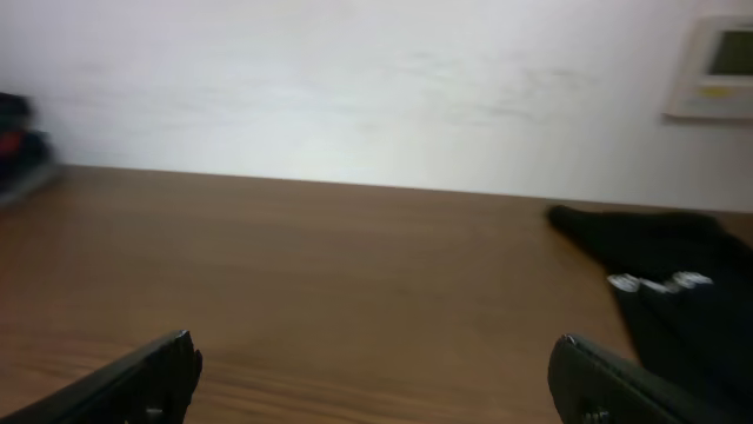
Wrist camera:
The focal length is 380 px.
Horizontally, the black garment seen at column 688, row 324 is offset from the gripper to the right.
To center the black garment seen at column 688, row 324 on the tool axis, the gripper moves 11.4 inches to the right and 6.6 inches down.
